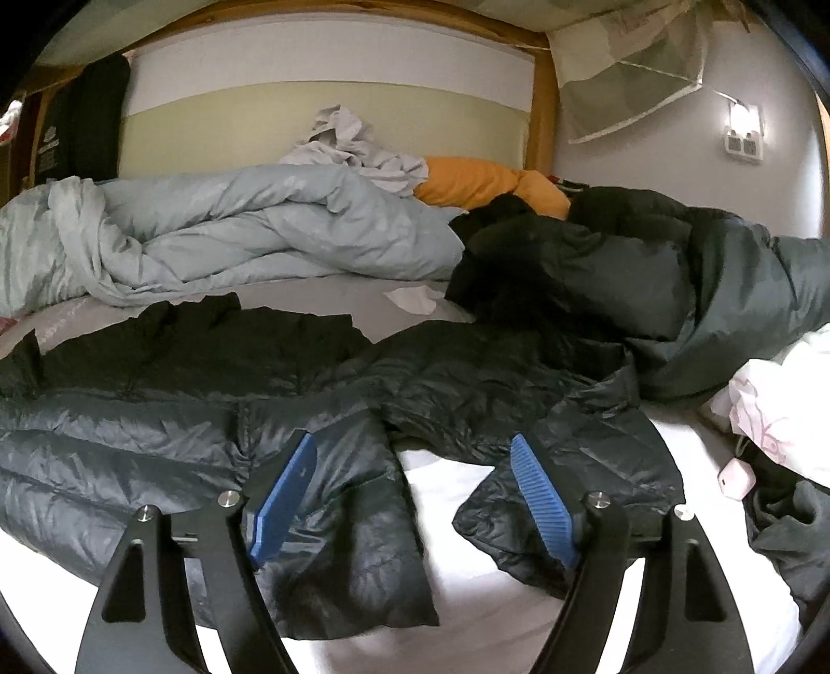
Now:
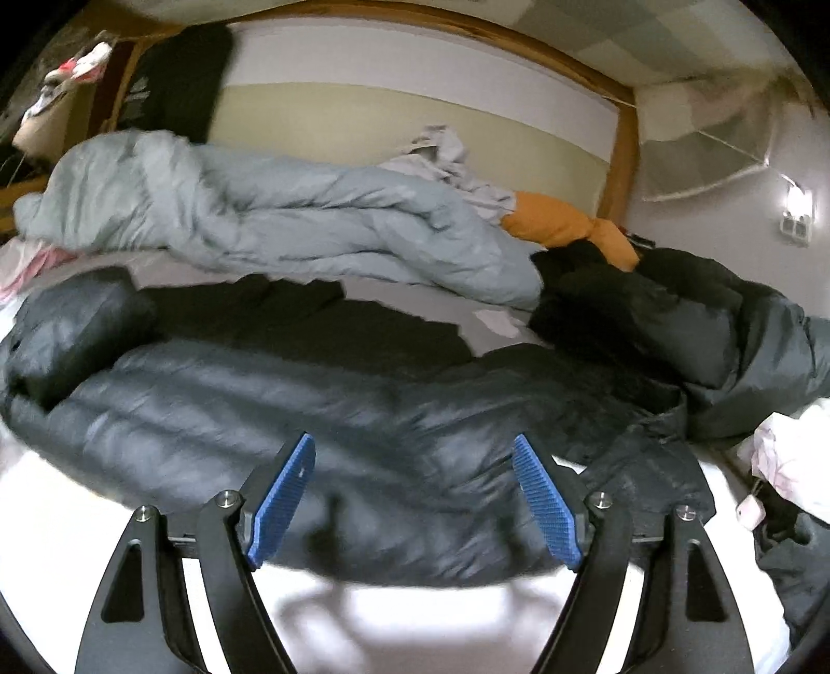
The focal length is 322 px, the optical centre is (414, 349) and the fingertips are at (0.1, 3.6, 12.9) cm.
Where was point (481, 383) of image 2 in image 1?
[358, 382]
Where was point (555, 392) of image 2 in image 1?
[461, 374]
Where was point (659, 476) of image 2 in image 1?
[599, 467]
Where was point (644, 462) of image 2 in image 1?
[577, 450]
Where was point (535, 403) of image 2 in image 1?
[423, 394]
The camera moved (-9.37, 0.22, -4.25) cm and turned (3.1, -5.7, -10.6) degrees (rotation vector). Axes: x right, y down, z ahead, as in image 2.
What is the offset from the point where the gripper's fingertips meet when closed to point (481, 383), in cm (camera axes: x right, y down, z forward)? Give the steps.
Same point in image 1: (358, 382)
Lens distortion: small
Corrected for the turn = (358, 382) rotated by (-3.1, 5.7, 10.6) degrees = (383, 391)
Parallax in x = 383 − 481 = -98 px
Pixels from centre = 383 − 414 = -31 px
Depth = (focal length × move right − pixels from centre × move ahead) / parallax = (322 × (-9.37) − (-31) × (-4.25)) / (-98) = (-3017.14 − 131.75) / (-98) = -3148.89 / (-98) = 32.1 cm
Right of the camera ≈ 6.9 cm
Down from the camera ≈ 3.5 cm
Offset = (right, down, depth) − fingertips = (6.9, 3.5, 32.1) − (0.1, 3.6, 12.9) = (6.8, -0.1, 19.2) cm
Between the fingers? no
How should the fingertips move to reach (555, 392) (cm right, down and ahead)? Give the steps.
Same point in image 1: (461, 374)
Lens distortion: too large to triangulate
Estimated depth ≈ 33.6 cm
Right of the camera ≈ 16.0 cm
Down from the camera ≈ 4.9 cm
Offset = (right, down, depth) − fingertips = (16.0, 4.9, 33.6) − (0.1, 3.6, 12.9) = (15.9, 1.3, 20.7) cm
Between the fingers? no
